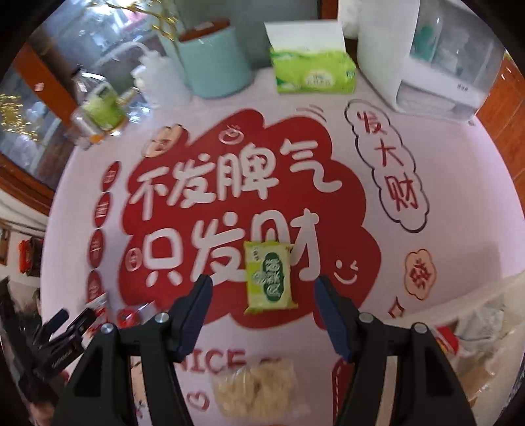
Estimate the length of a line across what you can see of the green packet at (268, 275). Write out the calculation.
Physical size ~ 6.4 cm
Opposite edges: (266, 241), (271, 310)
Size in the image = sqrt((271 - 266)**2 + (310 - 241)**2) = 69 px
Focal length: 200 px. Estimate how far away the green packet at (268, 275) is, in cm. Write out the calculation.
Distance = focal length * physical size / size in the image = 200 * 6.4 / 69 = 18.6 cm
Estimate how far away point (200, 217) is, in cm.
22.3
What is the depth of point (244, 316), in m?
0.182
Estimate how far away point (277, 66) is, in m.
0.229
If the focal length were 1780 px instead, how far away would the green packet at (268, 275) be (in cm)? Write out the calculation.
Distance = focal length * physical size / size in the image = 1780 * 6.4 / 69 = 165.1 cm
